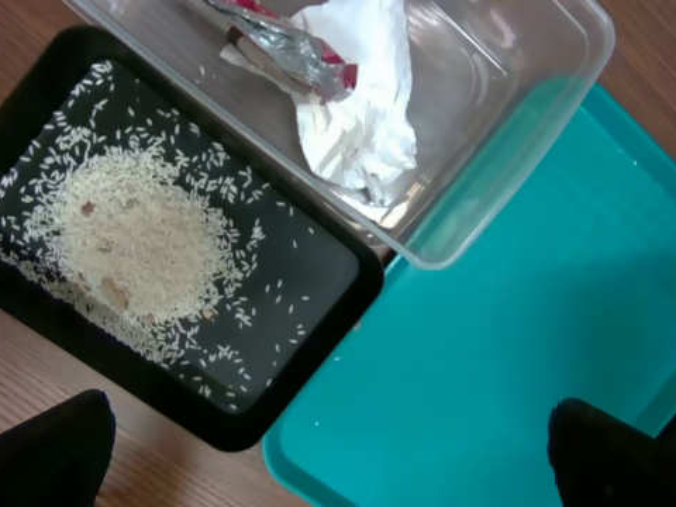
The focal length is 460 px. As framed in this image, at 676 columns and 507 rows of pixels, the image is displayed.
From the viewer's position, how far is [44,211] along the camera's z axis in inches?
12.92

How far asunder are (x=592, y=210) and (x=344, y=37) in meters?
0.255

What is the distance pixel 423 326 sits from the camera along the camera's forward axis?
38.4 centimetres

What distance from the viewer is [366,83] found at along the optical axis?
12.29 inches

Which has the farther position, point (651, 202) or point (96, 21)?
point (651, 202)

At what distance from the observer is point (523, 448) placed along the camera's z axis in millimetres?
415

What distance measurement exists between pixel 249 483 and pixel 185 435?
7.0 centimetres

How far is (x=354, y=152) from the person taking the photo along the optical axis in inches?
12.78

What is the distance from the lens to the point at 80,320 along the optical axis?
34.2 cm

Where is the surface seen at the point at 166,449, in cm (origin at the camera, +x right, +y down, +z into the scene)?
(-14.0, 16.1, 37.0)

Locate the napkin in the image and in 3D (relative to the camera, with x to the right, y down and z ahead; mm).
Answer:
(361, 114), at (16, -96, 318)

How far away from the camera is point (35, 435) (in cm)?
7.1

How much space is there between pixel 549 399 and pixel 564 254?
132 millimetres

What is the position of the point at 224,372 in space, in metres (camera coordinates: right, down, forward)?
(-0.091, 0.095, 0.365)

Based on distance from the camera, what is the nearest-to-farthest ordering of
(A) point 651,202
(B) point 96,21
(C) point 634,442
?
(C) point 634,442, (B) point 96,21, (A) point 651,202

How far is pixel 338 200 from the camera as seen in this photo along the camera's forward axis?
0.341 m

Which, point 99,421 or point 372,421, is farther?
point 372,421

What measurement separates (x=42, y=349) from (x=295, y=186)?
9.05 inches
